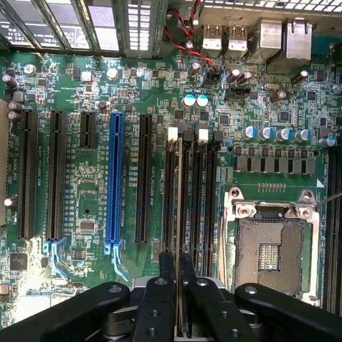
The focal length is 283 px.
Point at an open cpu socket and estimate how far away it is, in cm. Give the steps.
Position in the image: (273, 248)
Edge pixels: (231, 245), (317, 246)
Apparent span = sqrt((317 - 231)^2 + (246 - 245)^2) = 86 px
Real span: about 6.7 cm
Distance = focal length * real span / apparent span = 283 * 6.7 / 86 = 22.0 cm
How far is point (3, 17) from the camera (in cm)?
15.9
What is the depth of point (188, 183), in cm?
20.5
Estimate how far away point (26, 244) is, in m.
0.201
